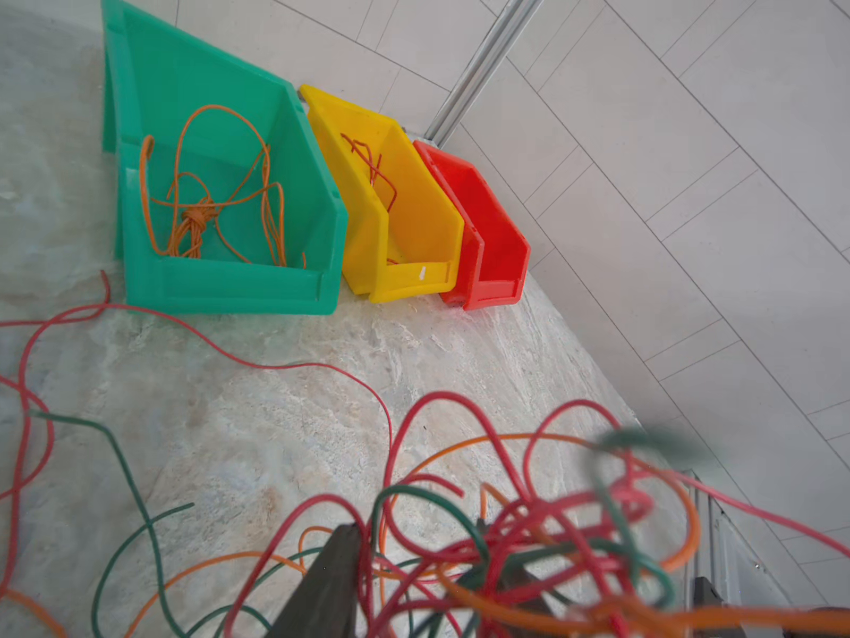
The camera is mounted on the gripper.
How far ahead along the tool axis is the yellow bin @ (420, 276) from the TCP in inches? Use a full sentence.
Depth-wise, along the approach, the yellow bin @ (420, 276) lies in front of the fingers by 10.1 inches.
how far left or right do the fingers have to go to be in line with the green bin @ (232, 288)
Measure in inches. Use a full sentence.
Taken left-right from the claw, the green bin @ (232, 288) is located 4.3 inches left.
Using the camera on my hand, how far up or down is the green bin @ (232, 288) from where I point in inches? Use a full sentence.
The end-effector-frame vertical offset from the gripper line to the green bin @ (232, 288) comes out to 0.6 inches up.
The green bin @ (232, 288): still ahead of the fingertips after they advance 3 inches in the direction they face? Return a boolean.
True
